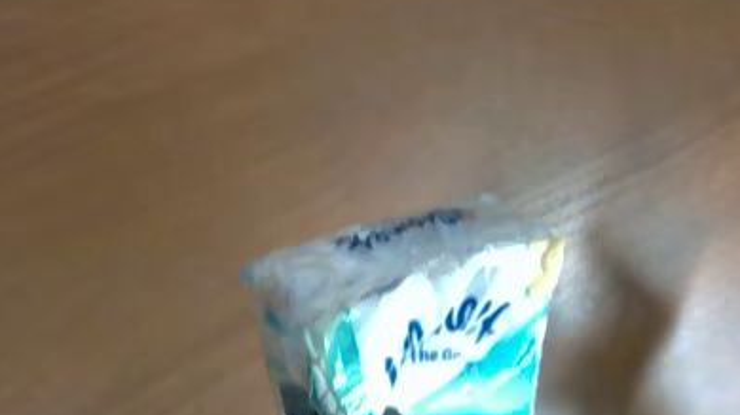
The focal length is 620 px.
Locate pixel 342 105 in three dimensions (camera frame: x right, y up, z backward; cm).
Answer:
(-1.4, 5.1, -31.3)

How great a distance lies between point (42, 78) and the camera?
26.1 centimetres

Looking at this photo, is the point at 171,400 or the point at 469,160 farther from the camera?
the point at 469,160

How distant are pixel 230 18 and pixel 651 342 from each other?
325mm

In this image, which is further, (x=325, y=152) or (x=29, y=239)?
(x=325, y=152)

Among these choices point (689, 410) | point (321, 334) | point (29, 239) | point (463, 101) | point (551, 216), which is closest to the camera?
point (321, 334)

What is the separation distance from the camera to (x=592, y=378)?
0.383 meters

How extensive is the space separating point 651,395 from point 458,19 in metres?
0.272

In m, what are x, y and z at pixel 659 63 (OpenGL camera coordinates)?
(0.181, 0.090, -0.389)

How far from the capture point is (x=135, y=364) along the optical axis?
281mm

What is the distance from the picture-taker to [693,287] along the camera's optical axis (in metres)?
0.411

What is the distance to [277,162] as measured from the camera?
0.302 meters

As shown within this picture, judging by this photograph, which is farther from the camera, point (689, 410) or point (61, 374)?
point (689, 410)

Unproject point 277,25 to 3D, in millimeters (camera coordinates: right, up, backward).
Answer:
(-44, 88, -299)

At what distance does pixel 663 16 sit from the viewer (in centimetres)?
38.8

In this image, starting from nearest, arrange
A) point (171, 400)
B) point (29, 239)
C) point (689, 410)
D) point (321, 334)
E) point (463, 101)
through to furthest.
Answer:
1. point (321, 334)
2. point (29, 239)
3. point (171, 400)
4. point (463, 101)
5. point (689, 410)

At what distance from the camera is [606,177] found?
0.378m

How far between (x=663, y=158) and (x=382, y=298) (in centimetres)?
36.4

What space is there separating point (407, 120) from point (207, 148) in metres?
0.104

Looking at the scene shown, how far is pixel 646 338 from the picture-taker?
398 millimetres

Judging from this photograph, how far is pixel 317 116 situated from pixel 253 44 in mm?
46

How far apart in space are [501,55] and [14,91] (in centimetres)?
24.3

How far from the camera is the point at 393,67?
12.69 inches
